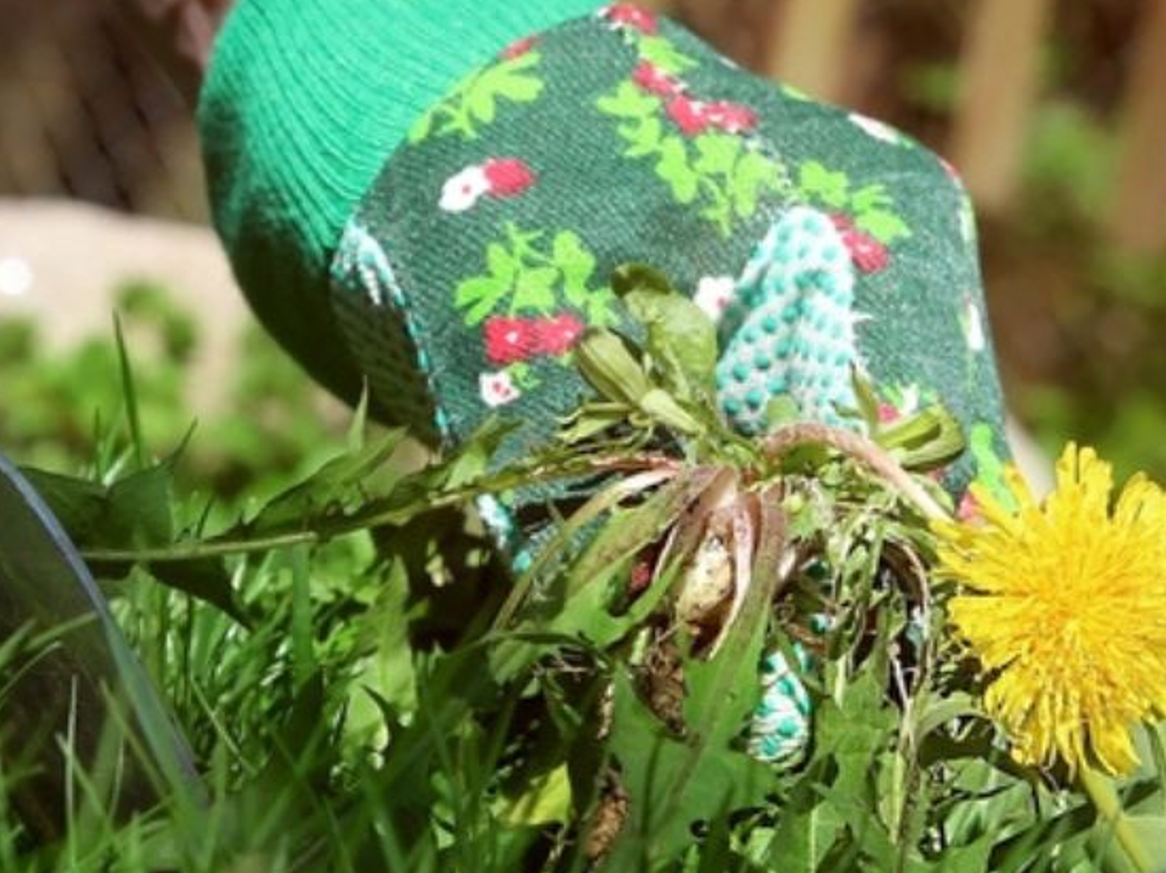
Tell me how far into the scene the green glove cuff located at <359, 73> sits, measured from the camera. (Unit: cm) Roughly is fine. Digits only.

100

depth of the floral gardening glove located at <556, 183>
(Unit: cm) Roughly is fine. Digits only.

97

